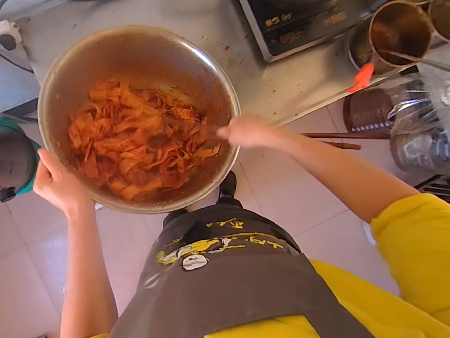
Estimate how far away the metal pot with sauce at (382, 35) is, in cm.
65.2
